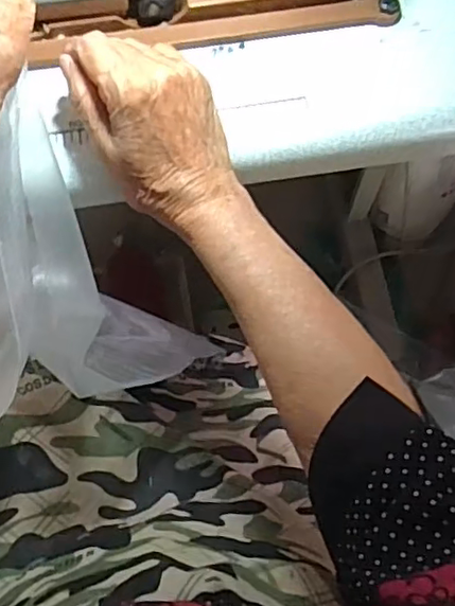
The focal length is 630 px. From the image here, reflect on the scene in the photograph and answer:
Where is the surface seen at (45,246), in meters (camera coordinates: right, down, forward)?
(-0.108, -0.034, 0.368)

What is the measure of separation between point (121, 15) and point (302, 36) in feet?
0.415

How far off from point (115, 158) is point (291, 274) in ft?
0.406

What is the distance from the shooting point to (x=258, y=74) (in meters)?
0.429

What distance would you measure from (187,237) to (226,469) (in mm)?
254

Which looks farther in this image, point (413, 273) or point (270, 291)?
point (413, 273)

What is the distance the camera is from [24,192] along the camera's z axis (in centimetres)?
35.7

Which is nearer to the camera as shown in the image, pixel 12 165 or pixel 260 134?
pixel 12 165

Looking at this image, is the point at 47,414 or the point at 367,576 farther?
the point at 47,414

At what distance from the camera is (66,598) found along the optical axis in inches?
15.24

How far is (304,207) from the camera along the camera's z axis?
1.146m

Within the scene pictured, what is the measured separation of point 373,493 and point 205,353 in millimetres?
268

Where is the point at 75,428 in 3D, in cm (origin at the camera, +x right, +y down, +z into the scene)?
(-13.3, 11.0, 54.6)

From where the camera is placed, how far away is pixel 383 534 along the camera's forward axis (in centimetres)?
28.5

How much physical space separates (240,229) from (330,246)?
793mm

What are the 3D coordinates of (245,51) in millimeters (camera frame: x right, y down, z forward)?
(12, -176, 436)

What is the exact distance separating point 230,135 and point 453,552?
0.925ft

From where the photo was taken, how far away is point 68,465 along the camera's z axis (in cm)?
53.0

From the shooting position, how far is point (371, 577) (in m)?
0.270

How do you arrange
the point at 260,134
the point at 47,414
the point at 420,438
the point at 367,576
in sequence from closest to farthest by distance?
the point at 367,576 → the point at 420,438 → the point at 260,134 → the point at 47,414

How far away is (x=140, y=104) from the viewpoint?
0.346 meters

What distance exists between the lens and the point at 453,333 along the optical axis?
1.095 metres

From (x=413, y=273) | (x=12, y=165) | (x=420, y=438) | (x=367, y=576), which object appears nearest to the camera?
(x=367, y=576)
